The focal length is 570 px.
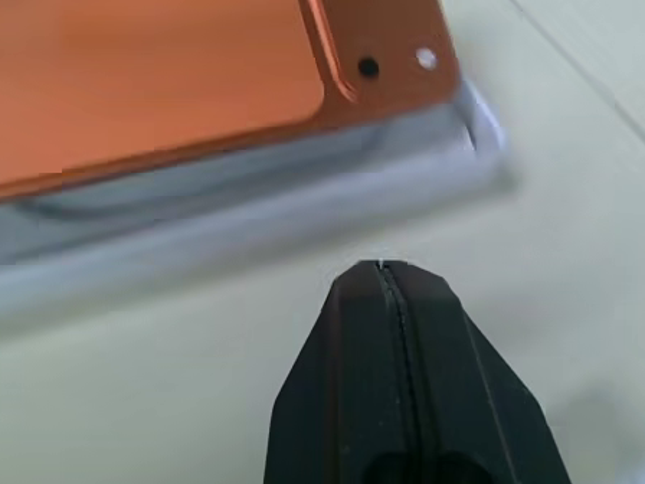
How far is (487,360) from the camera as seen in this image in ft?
0.23

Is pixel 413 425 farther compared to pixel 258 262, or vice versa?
pixel 258 262

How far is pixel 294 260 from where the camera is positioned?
0.18m

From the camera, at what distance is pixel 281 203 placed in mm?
191

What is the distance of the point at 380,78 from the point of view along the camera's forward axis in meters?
0.17

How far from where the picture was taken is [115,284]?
0.17 metres

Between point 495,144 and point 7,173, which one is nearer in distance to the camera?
point 7,173

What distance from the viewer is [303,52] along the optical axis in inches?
6.36

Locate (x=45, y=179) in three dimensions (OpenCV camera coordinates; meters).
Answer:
(-0.065, -0.015, 0.134)

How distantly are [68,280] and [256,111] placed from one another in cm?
7.6

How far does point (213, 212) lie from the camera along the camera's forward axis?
186mm

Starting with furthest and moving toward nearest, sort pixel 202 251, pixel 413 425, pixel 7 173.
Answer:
1. pixel 202 251
2. pixel 7 173
3. pixel 413 425

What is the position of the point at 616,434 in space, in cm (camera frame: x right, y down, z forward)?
(8.4, 5.5, 15.9)

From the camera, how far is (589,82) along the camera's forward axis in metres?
0.24

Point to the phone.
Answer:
(92, 41)

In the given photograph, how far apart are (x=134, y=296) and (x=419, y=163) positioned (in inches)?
4.25

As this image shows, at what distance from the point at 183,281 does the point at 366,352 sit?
0.379 feet
